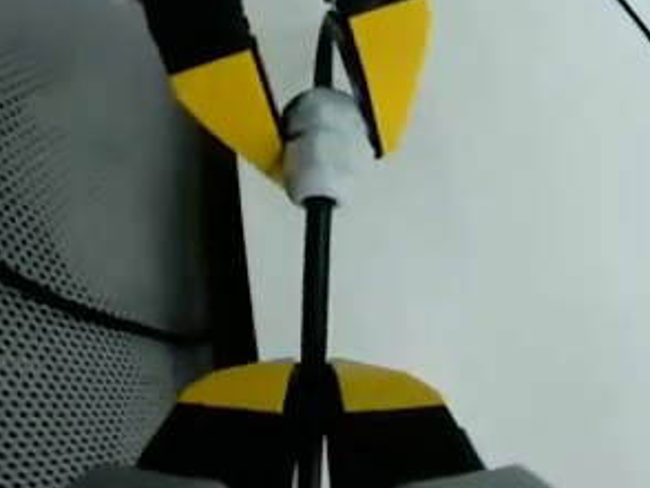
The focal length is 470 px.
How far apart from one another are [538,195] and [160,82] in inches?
9.16

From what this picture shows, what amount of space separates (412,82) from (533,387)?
0.18 metres

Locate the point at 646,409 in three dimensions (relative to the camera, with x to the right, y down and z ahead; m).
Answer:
(0.191, 0.111, 0.222)

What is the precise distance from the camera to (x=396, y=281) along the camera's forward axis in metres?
0.23

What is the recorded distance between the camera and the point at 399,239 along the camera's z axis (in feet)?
0.76

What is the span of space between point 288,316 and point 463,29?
23.3cm

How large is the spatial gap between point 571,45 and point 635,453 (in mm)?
306

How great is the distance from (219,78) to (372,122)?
0.04 metres

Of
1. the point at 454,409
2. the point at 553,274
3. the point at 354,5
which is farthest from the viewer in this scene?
the point at 553,274

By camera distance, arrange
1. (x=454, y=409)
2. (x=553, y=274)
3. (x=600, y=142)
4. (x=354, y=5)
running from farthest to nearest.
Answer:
(x=600, y=142) > (x=553, y=274) > (x=454, y=409) > (x=354, y=5)

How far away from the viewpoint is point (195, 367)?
0.664 feet

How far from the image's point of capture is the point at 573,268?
0.24 meters

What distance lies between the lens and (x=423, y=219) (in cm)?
23.9

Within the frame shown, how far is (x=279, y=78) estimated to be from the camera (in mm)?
254

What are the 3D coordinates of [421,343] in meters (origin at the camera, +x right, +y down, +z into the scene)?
(0.045, 0.048, 0.217)

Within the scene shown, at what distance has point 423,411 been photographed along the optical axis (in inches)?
3.50

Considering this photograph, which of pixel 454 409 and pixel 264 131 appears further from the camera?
pixel 454 409

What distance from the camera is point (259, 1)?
0.27 metres

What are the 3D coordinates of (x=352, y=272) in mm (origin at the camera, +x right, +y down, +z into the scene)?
(13, 14, 223)

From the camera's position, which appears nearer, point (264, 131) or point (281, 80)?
point (264, 131)

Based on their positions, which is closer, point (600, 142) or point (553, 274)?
point (553, 274)

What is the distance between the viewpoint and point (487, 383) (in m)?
0.21

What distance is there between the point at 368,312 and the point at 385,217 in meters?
0.05
